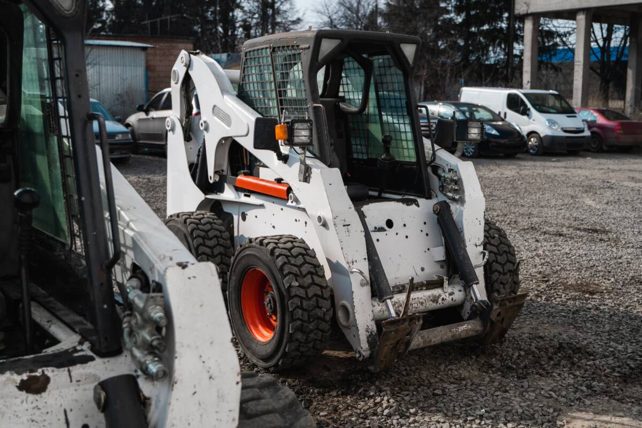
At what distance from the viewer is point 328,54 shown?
5.06m

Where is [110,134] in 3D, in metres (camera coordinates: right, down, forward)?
(-4.35, -1.64, 14.83)

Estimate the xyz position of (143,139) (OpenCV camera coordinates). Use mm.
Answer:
(-4182, -1747, 16906)

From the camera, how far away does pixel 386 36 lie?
5246 mm

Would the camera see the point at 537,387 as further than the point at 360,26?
No

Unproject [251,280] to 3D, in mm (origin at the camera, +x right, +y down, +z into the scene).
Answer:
(-483, 464, 4996)

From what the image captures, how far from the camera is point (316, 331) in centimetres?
443

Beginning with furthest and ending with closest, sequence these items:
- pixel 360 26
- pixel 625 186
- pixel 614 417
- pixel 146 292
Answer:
pixel 360 26, pixel 625 186, pixel 614 417, pixel 146 292

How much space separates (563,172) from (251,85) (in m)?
12.2

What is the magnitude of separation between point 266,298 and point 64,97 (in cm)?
256

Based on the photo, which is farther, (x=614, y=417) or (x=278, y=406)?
(x=614, y=417)

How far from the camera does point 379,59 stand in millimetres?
5676

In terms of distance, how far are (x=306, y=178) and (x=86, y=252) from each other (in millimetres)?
2387

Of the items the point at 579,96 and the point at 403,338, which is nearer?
the point at 403,338

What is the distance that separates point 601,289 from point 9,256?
18.0ft

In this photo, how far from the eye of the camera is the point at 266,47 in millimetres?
5578

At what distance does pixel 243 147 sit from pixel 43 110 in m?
3.08

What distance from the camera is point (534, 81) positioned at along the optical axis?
96.1 ft

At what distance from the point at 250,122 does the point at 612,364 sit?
3.10 metres

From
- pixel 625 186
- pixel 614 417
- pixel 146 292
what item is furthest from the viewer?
pixel 625 186

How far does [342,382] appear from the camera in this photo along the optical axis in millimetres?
4621

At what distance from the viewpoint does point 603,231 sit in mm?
9742

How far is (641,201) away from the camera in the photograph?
1243cm
